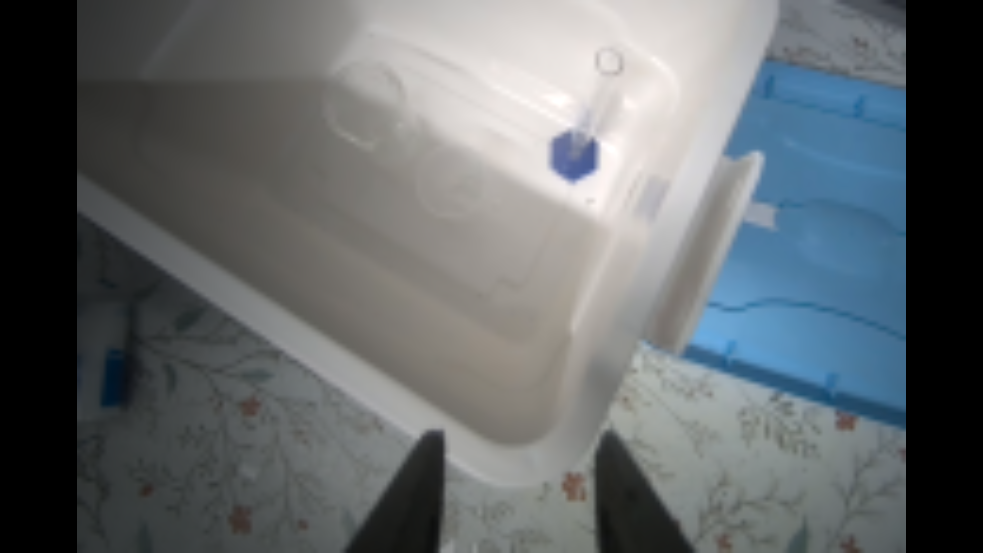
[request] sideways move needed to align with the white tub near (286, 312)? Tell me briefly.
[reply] Should be 8.8 centimetres left.
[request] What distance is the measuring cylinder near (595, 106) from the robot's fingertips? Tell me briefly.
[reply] I estimate 20.0 centimetres.
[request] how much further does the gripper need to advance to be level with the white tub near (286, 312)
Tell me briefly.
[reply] About 6.0 centimetres.
